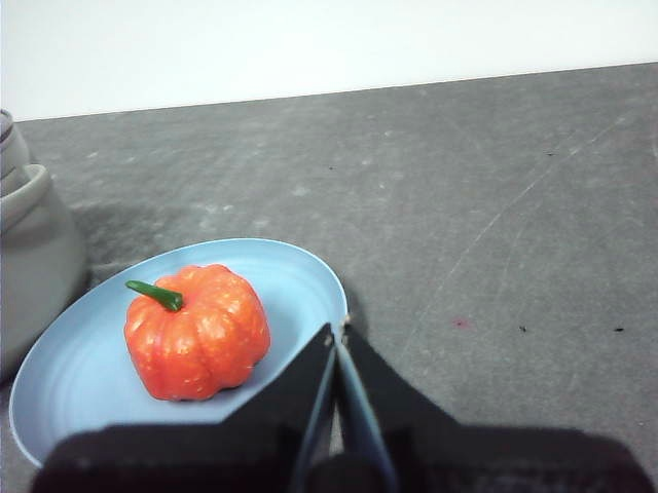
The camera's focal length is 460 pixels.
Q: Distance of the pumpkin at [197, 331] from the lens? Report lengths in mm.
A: 245 mm
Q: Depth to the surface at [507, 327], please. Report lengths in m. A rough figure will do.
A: 0.28 m
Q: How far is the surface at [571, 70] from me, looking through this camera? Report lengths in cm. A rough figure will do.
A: 67 cm
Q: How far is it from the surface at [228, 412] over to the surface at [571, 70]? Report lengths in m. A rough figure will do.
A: 0.67 m
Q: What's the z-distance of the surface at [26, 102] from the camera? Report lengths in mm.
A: 872 mm
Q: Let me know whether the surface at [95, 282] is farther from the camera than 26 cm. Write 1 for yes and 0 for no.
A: 1
